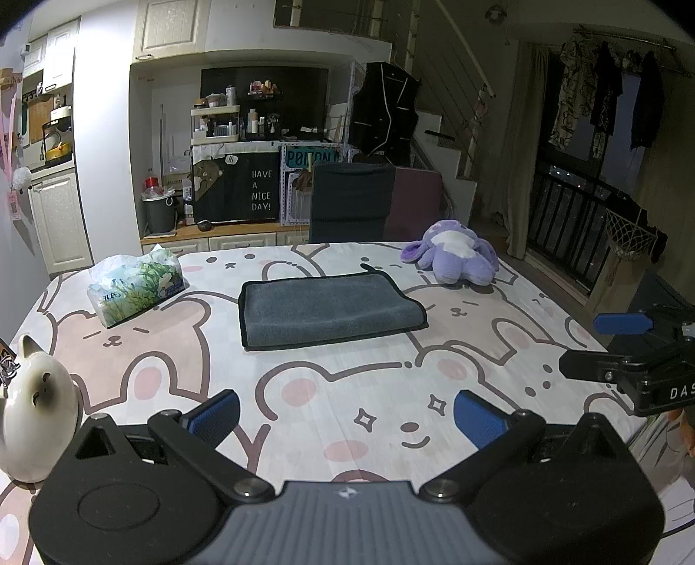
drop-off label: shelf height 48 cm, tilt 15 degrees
Operator: Work out how far the tissue pack located at [136, 288] is from the camera's viewpoint.
Robot: 46.9 centimeters.
Operator: How far back from the lens is the table located at [330, 387]?
Robot: 42.2 centimeters.
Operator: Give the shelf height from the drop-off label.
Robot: 48 cm
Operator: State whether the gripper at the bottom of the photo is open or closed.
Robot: The gripper is open.
Operator: I'm wondering how far the point located at [325, 308] is from the purple plush located at [456, 257].
Robot: 31.3 centimeters.
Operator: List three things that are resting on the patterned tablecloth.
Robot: grey cloth, purple plush toy, tissue pack
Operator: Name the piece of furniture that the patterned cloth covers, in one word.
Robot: table
